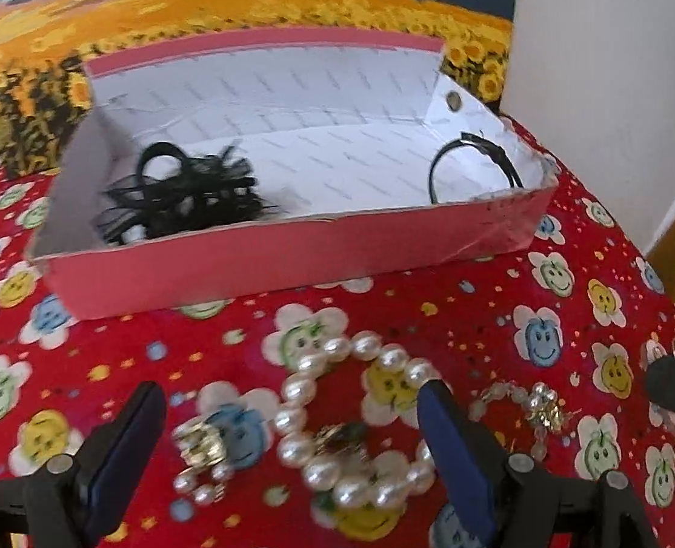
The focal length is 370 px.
What is the distance between the camera and point (397, 498)?
a: 11.3 centimetres b: 19.5 centimetres c: 33.5 centimetres
a: 11.3 centimetres

Where along the depth axis is point (126, 459), counting from the camera?
a: 10.3 centimetres b: 7.0 centimetres
b: 7.0 centimetres

What is the depth value of point (26, 191)?
a: 22.4 centimetres b: 14.7 centimetres c: 34.1 centimetres d: 9.7 centimetres
a: 22.4 centimetres

What's the distance from my viewpoint to point (379, 272)?
a: 40.6 centimetres b: 8.9 centimetres c: 86.5 centimetres d: 19.0 centimetres
d: 19.0 centimetres

how far point (151, 25) from point (397, 498)
a: 32.3 centimetres b: 57.3 centimetres c: 18.2 centimetres d: 10.2 centimetres
a: 32.3 centimetres

Depth of point (365, 453) from the viewer?
a: 35.5 centimetres b: 13.2 centimetres c: 21.7 centimetres d: 8.1 centimetres
b: 13.2 centimetres

camera to point (151, 25) distance pls
a: 86.6 centimetres b: 10.1 centimetres c: 20.6 centimetres d: 42.3 centimetres
c: 20.6 centimetres

Next, the distance between point (26, 191) and point (365, 453).
a: 138.8 centimetres b: 66.4 centimetres c: 31.7 centimetres
c: 31.7 centimetres

